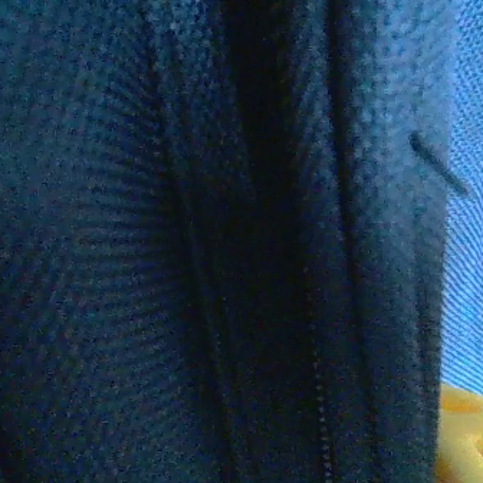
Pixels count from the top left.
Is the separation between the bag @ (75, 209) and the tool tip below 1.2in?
Nope.
